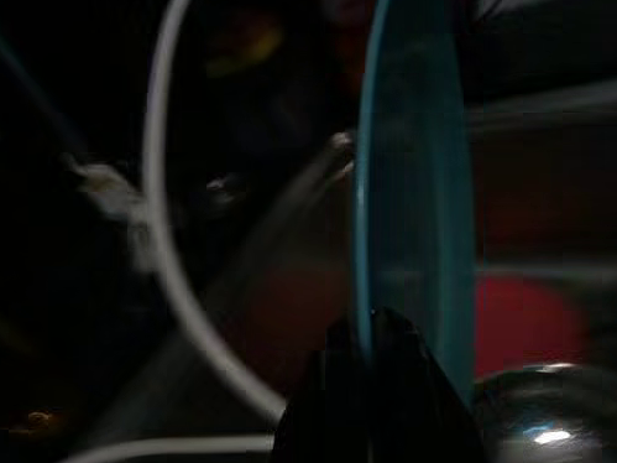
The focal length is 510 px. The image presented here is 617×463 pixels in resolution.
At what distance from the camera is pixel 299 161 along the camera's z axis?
0.55m

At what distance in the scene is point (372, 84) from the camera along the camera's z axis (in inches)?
4.42

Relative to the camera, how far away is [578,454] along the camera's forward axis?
0.31 meters

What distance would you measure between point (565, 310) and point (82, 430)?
1.428 ft

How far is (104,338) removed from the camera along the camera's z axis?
41.0cm

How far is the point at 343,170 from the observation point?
1.791 ft

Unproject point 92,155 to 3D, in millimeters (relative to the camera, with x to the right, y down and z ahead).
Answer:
(-166, -58, 398)

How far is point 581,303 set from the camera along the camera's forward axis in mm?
487

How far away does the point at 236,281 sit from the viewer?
1.458ft

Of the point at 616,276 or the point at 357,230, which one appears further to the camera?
the point at 616,276

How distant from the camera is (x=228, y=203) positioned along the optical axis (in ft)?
1.68

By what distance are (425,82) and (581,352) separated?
359 mm

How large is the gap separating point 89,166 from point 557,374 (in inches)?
14.68

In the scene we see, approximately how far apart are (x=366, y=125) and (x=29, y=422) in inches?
13.64

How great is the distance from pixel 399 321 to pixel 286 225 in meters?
0.40

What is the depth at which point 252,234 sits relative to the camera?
0.48 metres

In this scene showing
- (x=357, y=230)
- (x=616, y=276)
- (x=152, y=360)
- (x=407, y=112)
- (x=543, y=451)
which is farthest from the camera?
(x=616, y=276)

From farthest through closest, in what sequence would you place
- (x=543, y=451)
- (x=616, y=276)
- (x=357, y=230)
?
(x=616, y=276) → (x=543, y=451) → (x=357, y=230)

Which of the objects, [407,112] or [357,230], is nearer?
[357,230]

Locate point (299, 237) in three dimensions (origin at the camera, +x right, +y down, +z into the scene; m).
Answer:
(-0.008, 0.005, 0.498)

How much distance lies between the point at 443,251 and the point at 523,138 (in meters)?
0.29

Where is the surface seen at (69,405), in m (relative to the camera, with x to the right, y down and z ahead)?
(-0.173, 0.126, 0.369)

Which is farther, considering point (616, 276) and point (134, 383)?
point (616, 276)
